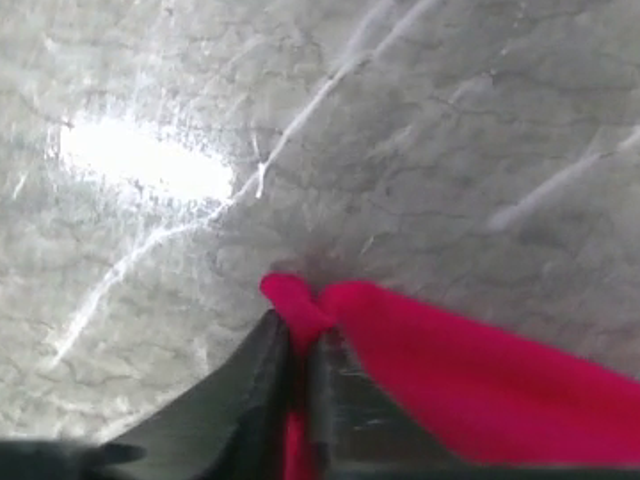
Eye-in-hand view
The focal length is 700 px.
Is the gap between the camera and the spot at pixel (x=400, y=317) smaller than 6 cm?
no

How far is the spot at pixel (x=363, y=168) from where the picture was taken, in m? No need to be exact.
0.14 m

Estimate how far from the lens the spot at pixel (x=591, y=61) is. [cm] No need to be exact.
13 cm

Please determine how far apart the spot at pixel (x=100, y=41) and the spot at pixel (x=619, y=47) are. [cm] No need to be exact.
10 cm

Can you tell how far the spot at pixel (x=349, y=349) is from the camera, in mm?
122 mm

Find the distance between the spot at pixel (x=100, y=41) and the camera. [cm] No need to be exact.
13 cm

